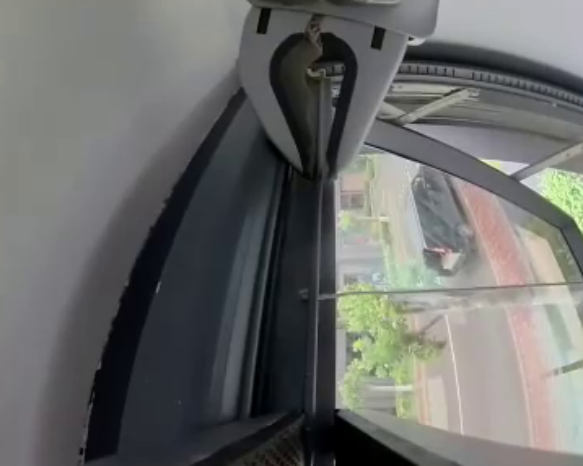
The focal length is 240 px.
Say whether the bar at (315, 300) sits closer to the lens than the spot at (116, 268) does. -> yep
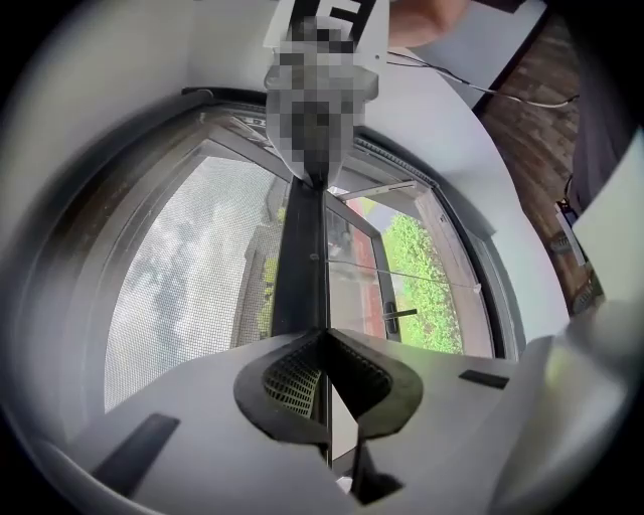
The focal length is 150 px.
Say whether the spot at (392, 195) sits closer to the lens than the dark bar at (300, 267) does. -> nope
